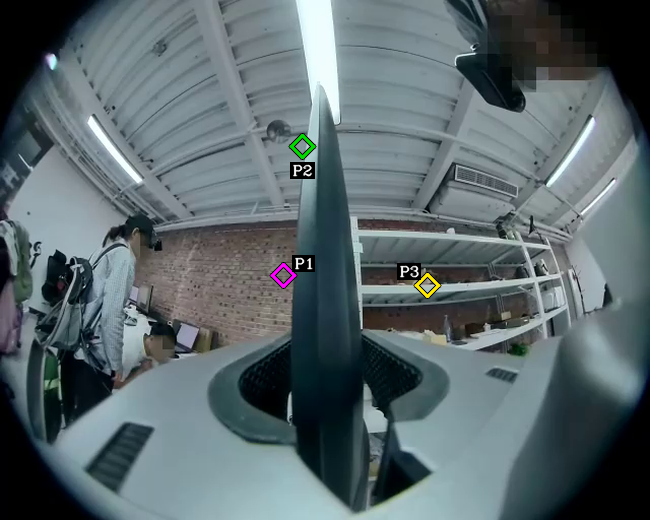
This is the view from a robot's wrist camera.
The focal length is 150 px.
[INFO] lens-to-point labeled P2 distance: 4.7 feet
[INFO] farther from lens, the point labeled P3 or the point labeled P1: The point labeled P1
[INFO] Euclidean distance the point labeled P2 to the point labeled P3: 5.7 feet
